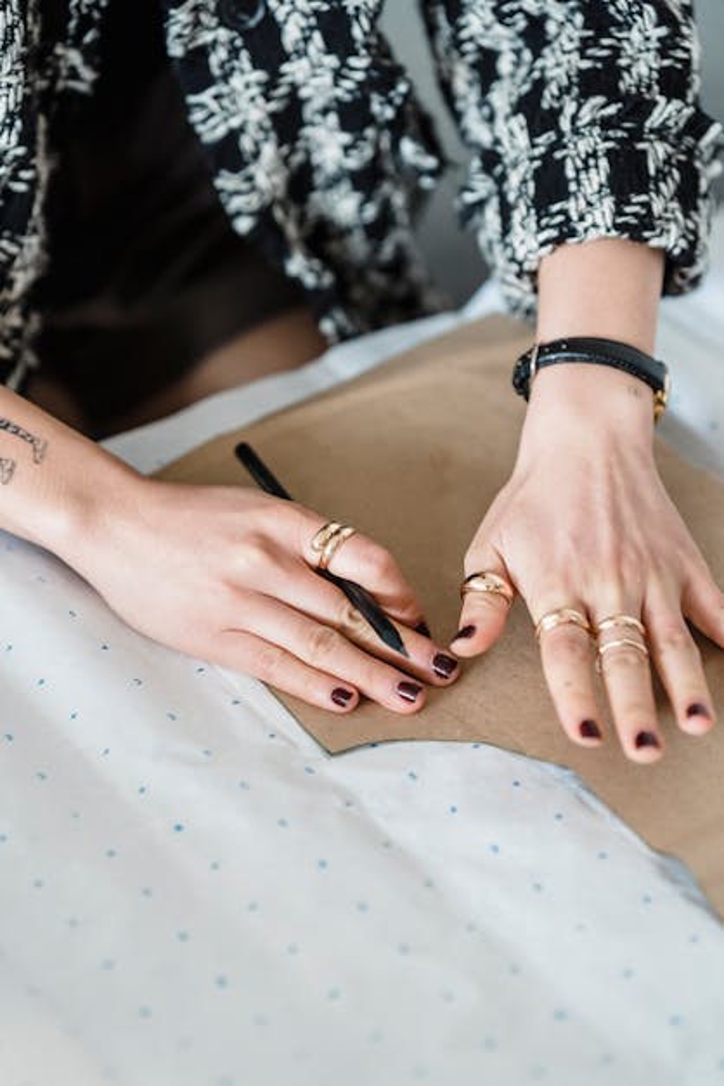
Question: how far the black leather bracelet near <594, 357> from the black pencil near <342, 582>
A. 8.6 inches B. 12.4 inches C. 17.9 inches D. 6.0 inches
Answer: D.

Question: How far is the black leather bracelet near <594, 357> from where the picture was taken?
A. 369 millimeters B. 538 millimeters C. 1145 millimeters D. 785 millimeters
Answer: D.

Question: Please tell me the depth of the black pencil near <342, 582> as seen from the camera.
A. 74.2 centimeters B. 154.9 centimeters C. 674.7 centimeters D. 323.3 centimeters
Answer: A.

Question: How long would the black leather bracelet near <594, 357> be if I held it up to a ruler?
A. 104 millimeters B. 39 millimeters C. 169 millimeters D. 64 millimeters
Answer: D.

